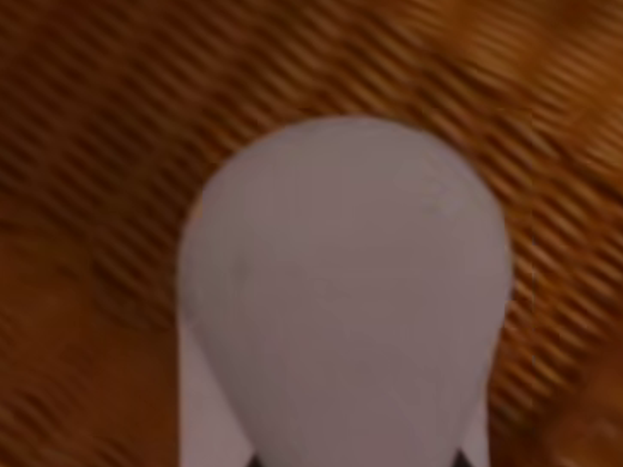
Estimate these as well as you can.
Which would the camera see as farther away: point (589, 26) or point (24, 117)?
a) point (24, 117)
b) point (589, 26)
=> a
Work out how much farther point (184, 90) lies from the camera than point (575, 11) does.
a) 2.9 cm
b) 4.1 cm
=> b
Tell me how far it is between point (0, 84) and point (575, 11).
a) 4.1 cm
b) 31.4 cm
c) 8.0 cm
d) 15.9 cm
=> d
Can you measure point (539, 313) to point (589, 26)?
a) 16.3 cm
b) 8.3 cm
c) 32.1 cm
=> b
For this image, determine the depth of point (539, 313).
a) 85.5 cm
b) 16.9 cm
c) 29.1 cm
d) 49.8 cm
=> c
